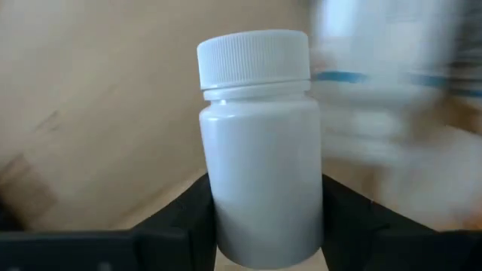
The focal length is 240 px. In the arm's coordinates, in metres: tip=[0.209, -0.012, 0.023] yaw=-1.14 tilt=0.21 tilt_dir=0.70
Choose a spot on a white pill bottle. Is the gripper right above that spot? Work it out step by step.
White pill bottle: pixel (259, 143)
Going straight down, the gripper lands at: (265, 180)
Offset right in the picture ≈ -0.003 m
Offset up in the picture ≈ 0.024 m
Picture right, in the arm's axes = (cos(yaw), sin(yaw)) = (cos(-1.14), sin(-1.14)) = (0.418, -0.909)
Picture up, in the arm's axes = (-sin(yaw), cos(yaw)) = (0.909, 0.418)
Move = offset right × picture right + offset up × picture up = -0.003 × (0.418, -0.909) + 0.024 × (0.909, 0.418) = (0.021, 0.013) m
Target = tip + move = (0.209, -0.012) + (0.021, 0.013) = (0.230, 0.001) m
Distance to move = √(0.021² + 0.013²) = 0.025 m
Lined up (within 0.02 m)? 0.025 ≥ 0.02, so no
